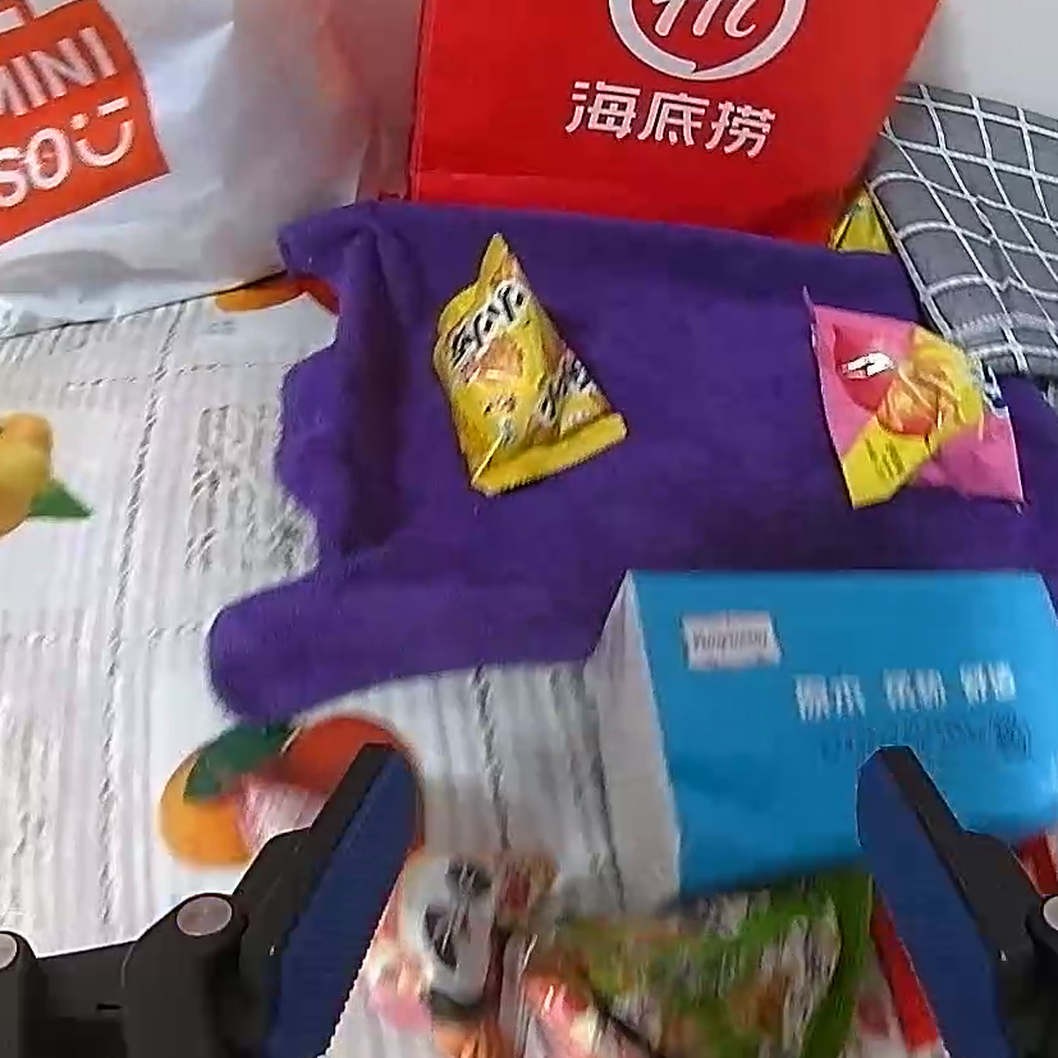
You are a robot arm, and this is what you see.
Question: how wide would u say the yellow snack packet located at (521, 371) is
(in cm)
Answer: 4.9 centimetres

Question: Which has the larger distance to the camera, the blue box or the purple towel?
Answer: the purple towel

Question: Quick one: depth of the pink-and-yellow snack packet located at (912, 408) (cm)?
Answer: 31.2 centimetres

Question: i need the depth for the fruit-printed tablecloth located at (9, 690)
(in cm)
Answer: 19.5 centimetres

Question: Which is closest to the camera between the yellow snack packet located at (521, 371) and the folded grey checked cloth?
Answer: the yellow snack packet

